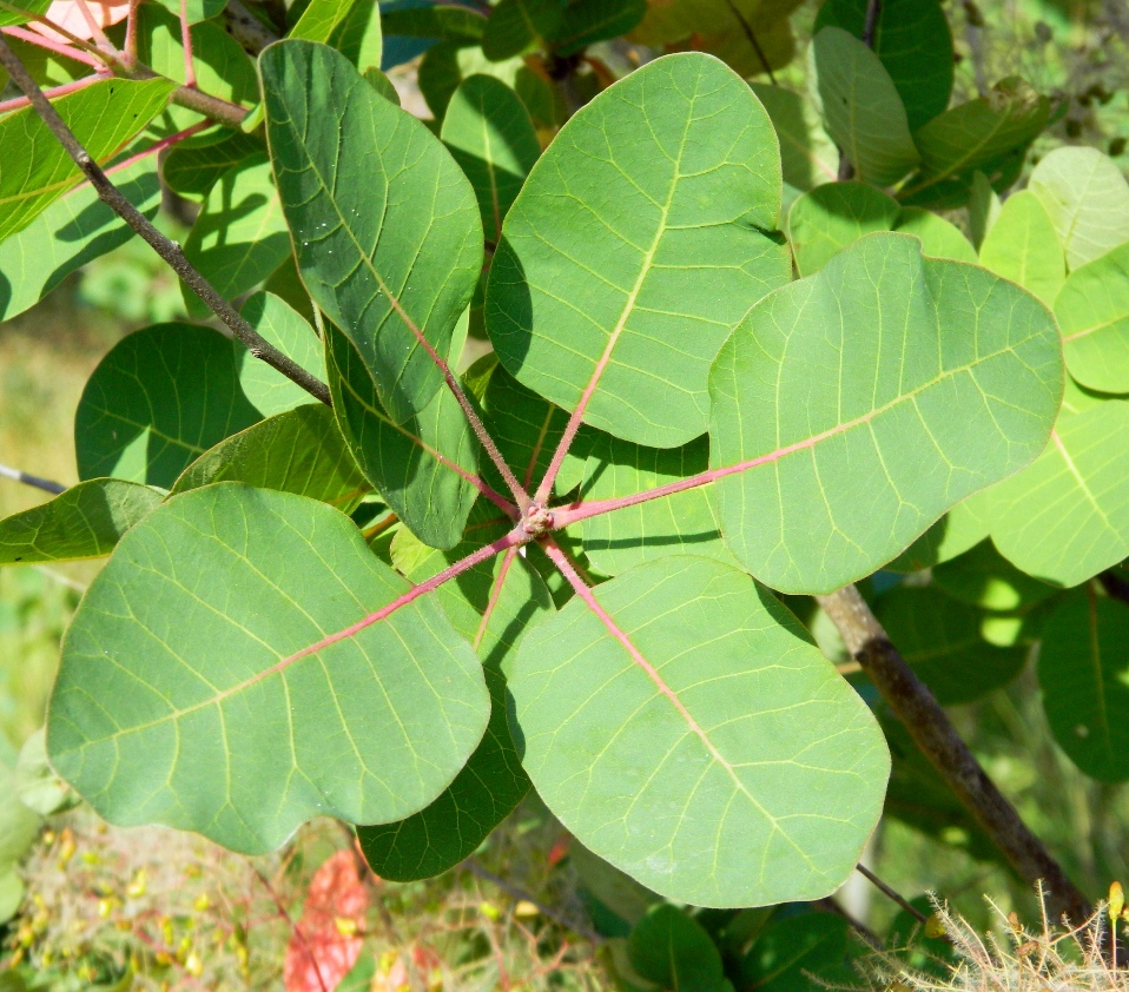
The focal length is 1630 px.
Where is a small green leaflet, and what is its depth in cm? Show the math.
Location: (259, 678)
Edge pixels: (61, 660), (489, 702)
Span in the image = √((489 − 61)² + (702 − 660)²) = 430 px
Real span ≈ 5.6 cm
Distance from the camera = focal length × real span / span in the image = 1630 × 5.6 / 430 = 21.2 cm
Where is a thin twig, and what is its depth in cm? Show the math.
Location: (948, 751)
Edge pixels: (830, 595), (1077, 918)
Span in the image = √((1077 − 830)² + (918 − 595)²) = 407 px
Real span ≈ 7.8 cm
Distance from the camera = focal length × real span / span in the image = 1630 × 7.8 / 407 = 31.2 cm
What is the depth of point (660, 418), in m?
0.24
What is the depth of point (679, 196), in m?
0.24
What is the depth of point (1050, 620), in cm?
34.4
